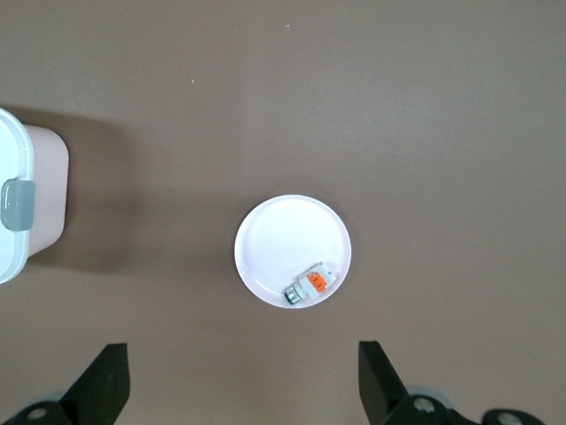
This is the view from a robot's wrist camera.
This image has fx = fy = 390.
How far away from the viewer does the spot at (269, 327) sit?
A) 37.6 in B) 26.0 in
B
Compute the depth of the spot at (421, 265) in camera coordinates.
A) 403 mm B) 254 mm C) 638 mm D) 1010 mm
C
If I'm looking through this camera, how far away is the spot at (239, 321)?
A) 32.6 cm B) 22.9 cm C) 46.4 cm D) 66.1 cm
D
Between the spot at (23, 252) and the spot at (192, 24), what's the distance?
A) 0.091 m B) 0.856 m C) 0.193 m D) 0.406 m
D
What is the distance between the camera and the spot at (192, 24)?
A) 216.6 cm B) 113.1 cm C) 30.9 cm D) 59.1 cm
D
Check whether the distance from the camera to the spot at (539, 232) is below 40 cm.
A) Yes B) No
B
